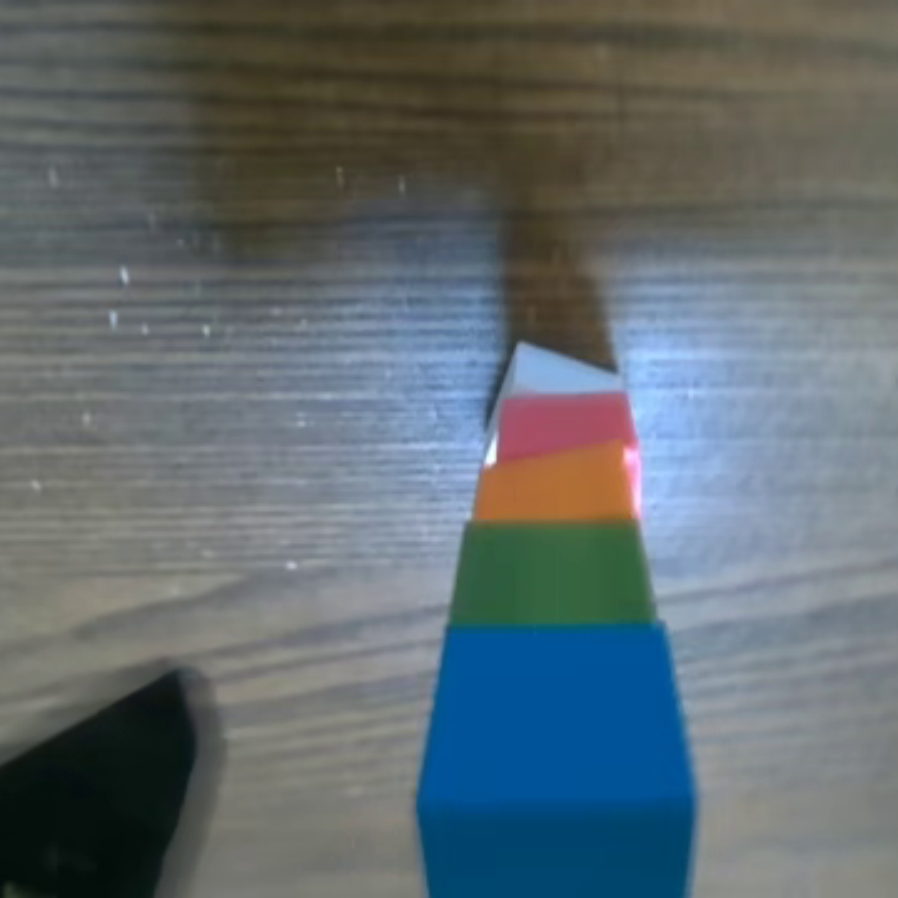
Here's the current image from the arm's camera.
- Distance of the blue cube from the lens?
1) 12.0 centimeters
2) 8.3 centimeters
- 2) 8.3 centimeters
